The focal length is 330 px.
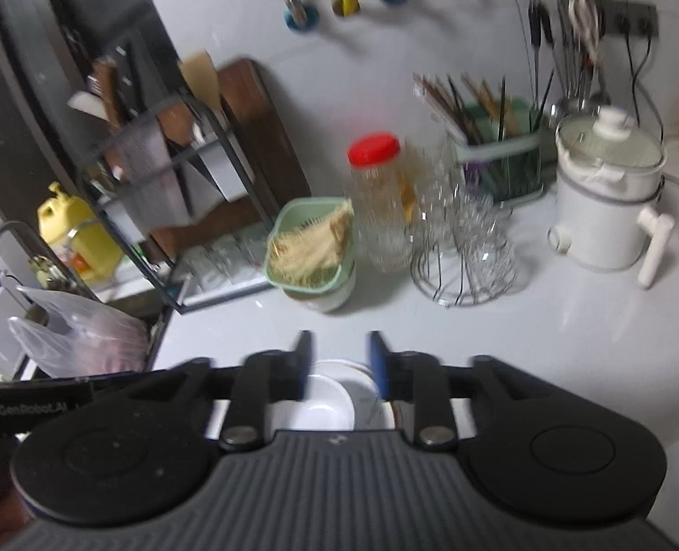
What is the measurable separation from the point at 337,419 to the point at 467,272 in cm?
28.3

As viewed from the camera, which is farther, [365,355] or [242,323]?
[242,323]

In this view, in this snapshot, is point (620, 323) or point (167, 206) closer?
point (620, 323)

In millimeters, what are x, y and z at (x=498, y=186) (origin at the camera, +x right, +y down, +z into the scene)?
(283, -155, 528)

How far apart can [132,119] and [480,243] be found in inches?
20.32

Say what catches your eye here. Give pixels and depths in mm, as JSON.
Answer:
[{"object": "bowl", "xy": [321, 404], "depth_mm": 404}]

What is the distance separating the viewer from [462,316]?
441mm

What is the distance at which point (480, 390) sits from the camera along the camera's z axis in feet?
0.246

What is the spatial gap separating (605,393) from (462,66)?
21.92 inches

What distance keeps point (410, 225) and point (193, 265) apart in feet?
1.448

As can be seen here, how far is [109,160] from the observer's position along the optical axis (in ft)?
1.480

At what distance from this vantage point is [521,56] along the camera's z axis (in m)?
0.448

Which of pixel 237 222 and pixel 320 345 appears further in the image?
pixel 237 222

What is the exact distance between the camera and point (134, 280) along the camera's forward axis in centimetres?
84.4

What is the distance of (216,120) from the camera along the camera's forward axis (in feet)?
1.313

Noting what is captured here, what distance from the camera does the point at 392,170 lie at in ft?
1.711

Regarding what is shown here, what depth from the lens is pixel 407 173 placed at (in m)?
0.525

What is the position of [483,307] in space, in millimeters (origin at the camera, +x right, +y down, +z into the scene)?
(202, 47, 438)
